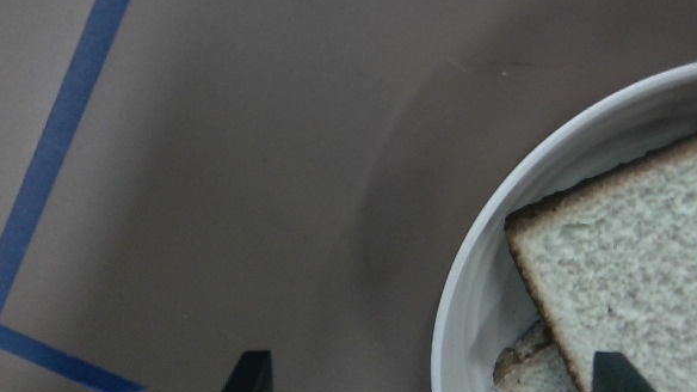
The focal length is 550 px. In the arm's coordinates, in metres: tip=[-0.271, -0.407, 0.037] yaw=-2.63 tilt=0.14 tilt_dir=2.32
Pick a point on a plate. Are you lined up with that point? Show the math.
Plate: at (486, 310)
Spot straight below the gripper: (414, 296)
Offset right in the image ≈ 0.026 m
Offset up in the image ≈ -0.004 m
Image right, in the arm's axes = (cos(yaw), sin(yaw)) = (cos(-2.63), sin(-2.63)) = (-0.872, -0.490)
Image up, in the arm's axes = (-sin(yaw), cos(yaw)) = (0.490, -0.872)
Move = offset right * image right + offset up * image up = 0.026 * (-0.872, -0.490) + (-0.004) * (0.490, -0.872) = (-0.025, -0.009) m
New position = tip + move = (-0.271, -0.407) + (-0.025, -0.009) = (-0.296, -0.416) m
Length of the move = sqrt((-0.025)^2 + (-0.009)^2) = 0.027 m
Lined up (within 0.02 m)? 0.027 >= 0.02, so no
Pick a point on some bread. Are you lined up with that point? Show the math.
Bread: at (640, 262)
Spot straight below the gripper: (414, 296)
Offset right in the image ≈ 0.070 m
Offset up in the image ≈ 0.023 m
Image right, in the arm's axes = (cos(yaw), sin(yaw)) = (cos(-2.63), sin(-2.63)) = (-0.872, -0.490)
Image up, in the arm's axes = (-sin(yaw), cos(yaw)) = (0.490, -0.872)
Move = offset right * image right + offset up * image up = 0.070 * (-0.872, -0.490) + 0.023 * (0.490, -0.872) = (-0.050, -0.054) m
New position = tip + move = (-0.271, -0.407) + (-0.050, -0.054) = (-0.321, -0.461) m
Length of the move = sqrt((-0.050)^2 + (-0.054)^2) = 0.074 m
Lined up (within 0.02 m)? 0.074 >= 0.02, so no
